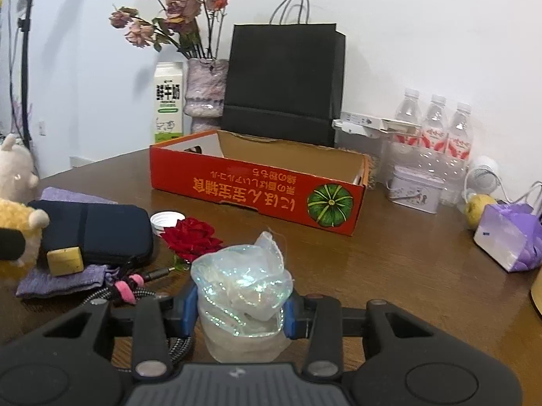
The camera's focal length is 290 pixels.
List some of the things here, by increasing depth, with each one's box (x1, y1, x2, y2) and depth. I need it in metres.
- purple-gray towel: [16, 187, 118, 298]; 0.207 m
- yellow box: [47, 247, 85, 276]; 0.220 m
- red rose: [161, 218, 223, 263]; 0.276 m
- white round lid: [150, 211, 186, 229]; 0.330 m
- red cardboard box: [150, 130, 368, 235]; 0.344 m
- clear plastic bottle: [441, 103, 473, 205]; 0.462 m
- clear plastic bottle: [419, 95, 447, 153]; 0.475 m
- clear plastic bottle: [389, 89, 420, 169]; 0.518 m
- black paper bag: [221, 24, 345, 147]; 0.548 m
- flower vase: [184, 58, 229, 133]; 0.640 m

